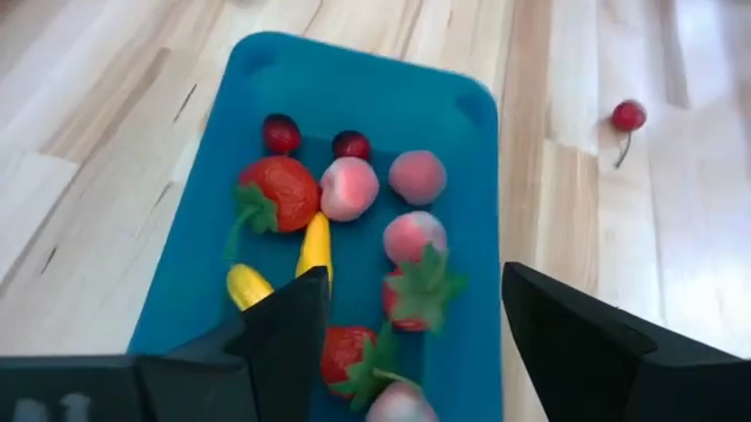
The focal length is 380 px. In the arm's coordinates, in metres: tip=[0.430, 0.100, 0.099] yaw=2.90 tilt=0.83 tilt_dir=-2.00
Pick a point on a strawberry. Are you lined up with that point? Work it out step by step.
Strawberry: at (420, 286)
Where the gripper would land if lowered straight down: (371, 326)
Gap right in the picture ≈ 0.019 m
Gap up in the picture ≈ 0.015 m
Picture right, in the arm's axes = (cos(yaw), sin(yaw)) = (cos(2.90), sin(2.90)) = (-0.971, 0.239)
Picture up, in the arm's axes = (-sin(yaw), cos(yaw)) = (-0.239, -0.971)
Move = gap right × picture right + gap up × picture up = 0.019 × (-0.971, 0.239) + 0.015 × (-0.239, -0.971) = (-0.022, -0.010) m
Goal = tip + move = (0.430, 0.100) + (-0.022, -0.010) = (0.408, 0.090) m
Distance to move = √((-0.022)² + (-0.010)²) = 0.024 m
Lined up (within 0.02 m)? 0.024 ≥ 0.02, so no
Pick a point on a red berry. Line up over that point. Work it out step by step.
Red berry: at (283, 136)
Where the gripper would land if lowered straight down: (371, 326)
Gap right in the picture ≈ -0.050 m
Gap up in the picture ≈ 0.100 m
Picture right, in the arm's axes = (cos(yaw), sin(yaw)) = (cos(2.90), sin(2.90)) = (-0.971, 0.239)
Picture up, in the arm's axes = (-sin(yaw), cos(yaw)) = (-0.239, -0.971)
Move = gap right × picture right + gap up × picture up = -0.050 × (-0.971, 0.239) + 0.100 × (-0.239, -0.971) = (0.025, -0.109) m
Goal = tip + move = (0.430, 0.100) + (0.025, -0.109) = (0.455, -0.009) m
Distance to move = √(0.025² + (-0.109)²) = 0.112 m
Lined up before the move (within 0.02 m)? 0.112 ≥ 0.02, so no
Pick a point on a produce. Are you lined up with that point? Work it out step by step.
Produce: at (347, 181)
Where the gripper would land if lowered straight down: (371, 326)
Gap right in the picture ≈ -0.014 m
Gap up in the picture ≈ 0.071 m
Picture right, in the arm's axes = (cos(yaw), sin(yaw)) = (cos(2.90), sin(2.90)) = (-0.971, 0.239)
Picture up, in the arm's axes = (-sin(yaw), cos(yaw)) = (-0.239, -0.971)
Move = gap right × picture right + gap up × picture up = -0.014 × (-0.971, 0.239) + 0.071 × (-0.239, -0.971) = (-0.003, -0.072) m
Goal = tip + move = (0.430, 0.100) + (-0.003, -0.072) = (0.427, 0.028) m
Distance to move = √((-0.003)² + (-0.072)²) = 0.072 m
Lined up (within 0.02 m)? 0.072 ≥ 0.02, so no
